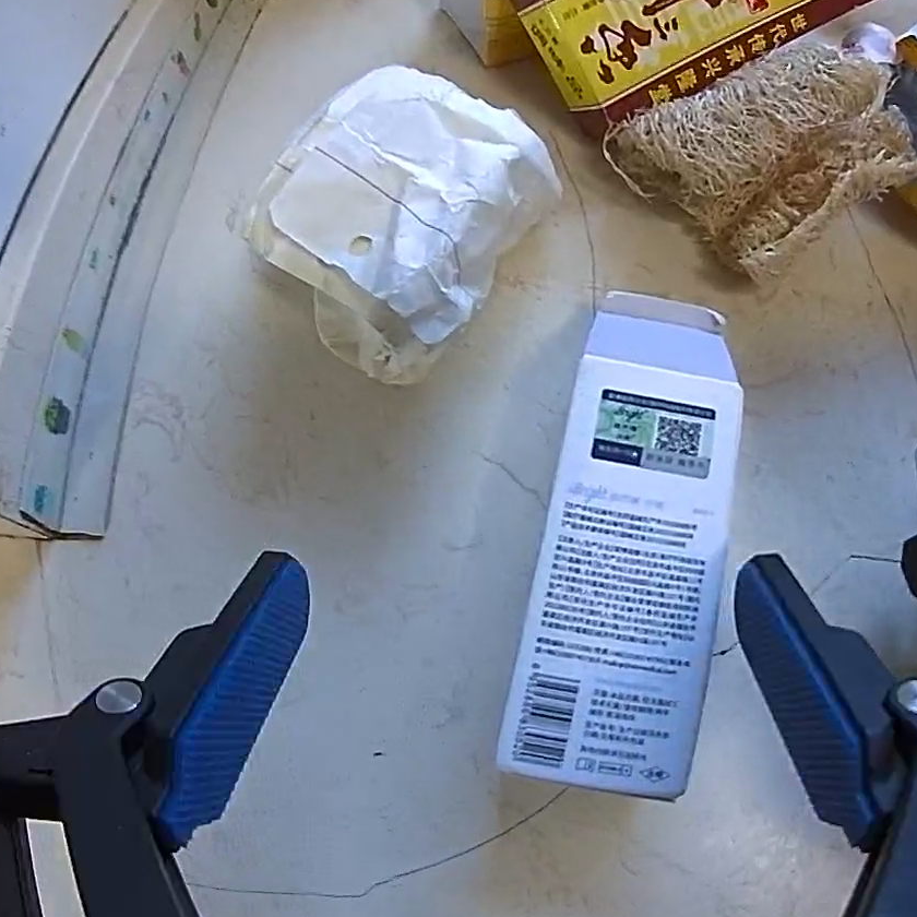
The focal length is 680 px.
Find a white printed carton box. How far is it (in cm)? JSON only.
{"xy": [607, 691], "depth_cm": 10.7}
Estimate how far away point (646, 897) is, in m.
0.117
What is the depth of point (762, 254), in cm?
16.0
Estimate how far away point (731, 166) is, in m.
0.162
